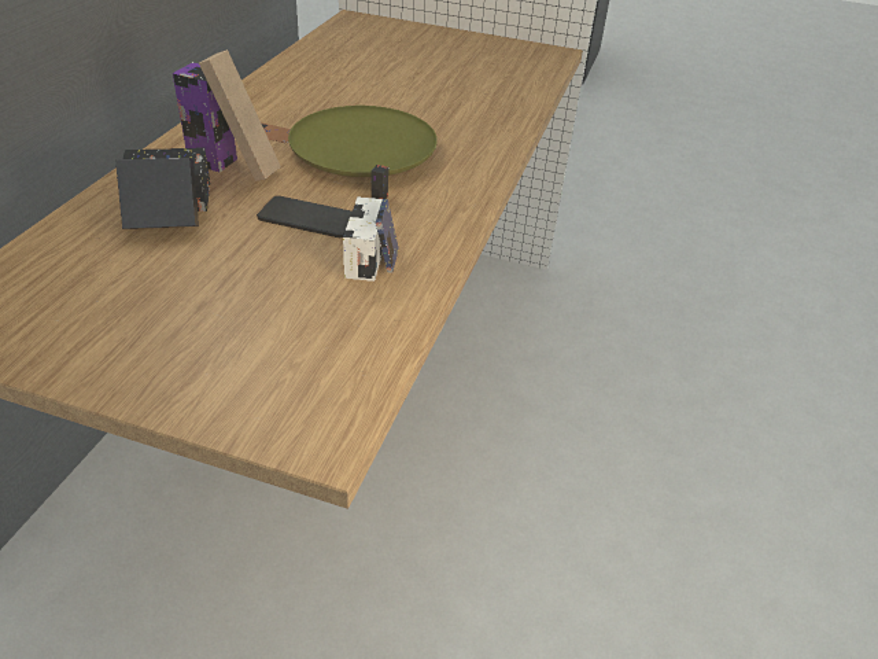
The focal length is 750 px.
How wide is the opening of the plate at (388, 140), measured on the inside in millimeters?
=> 263 mm
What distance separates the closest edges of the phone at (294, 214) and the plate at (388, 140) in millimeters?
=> 84 mm
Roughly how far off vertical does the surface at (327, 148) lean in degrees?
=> 90°
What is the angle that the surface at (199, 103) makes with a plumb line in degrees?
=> 0°
